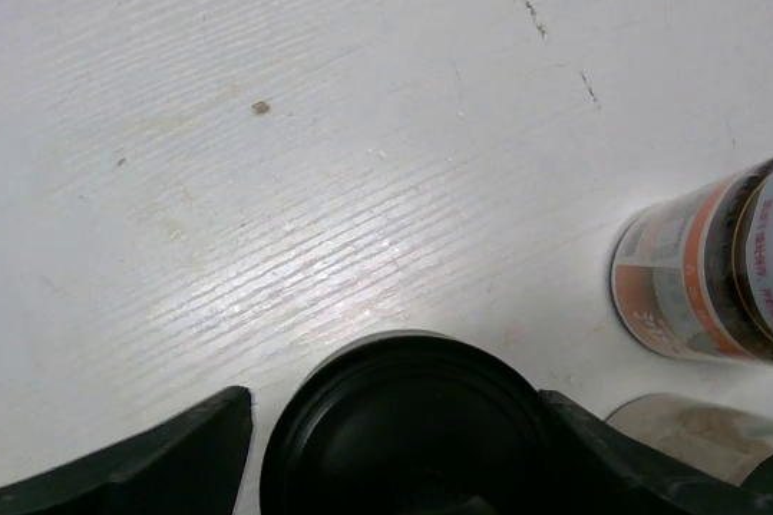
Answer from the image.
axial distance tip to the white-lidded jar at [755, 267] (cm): 1.9
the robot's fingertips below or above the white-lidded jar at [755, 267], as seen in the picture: below
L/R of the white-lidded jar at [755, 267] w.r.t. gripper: right
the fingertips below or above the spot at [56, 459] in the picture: above
